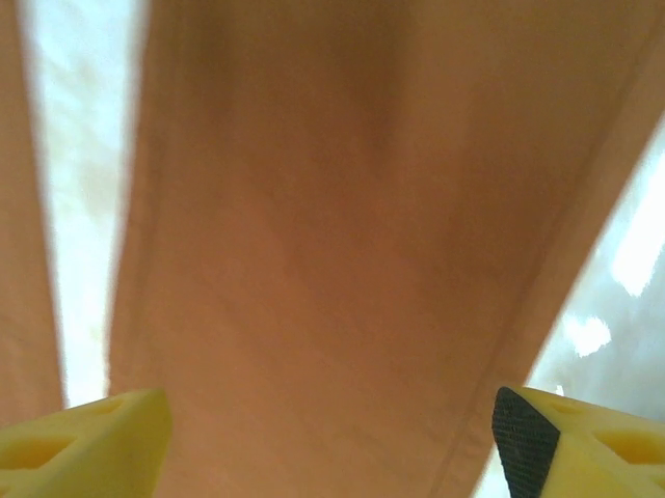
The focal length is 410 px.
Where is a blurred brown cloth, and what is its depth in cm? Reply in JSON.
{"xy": [333, 206], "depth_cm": 15.6}
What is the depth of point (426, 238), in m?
0.146
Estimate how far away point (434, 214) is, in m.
0.143
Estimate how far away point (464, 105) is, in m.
0.131
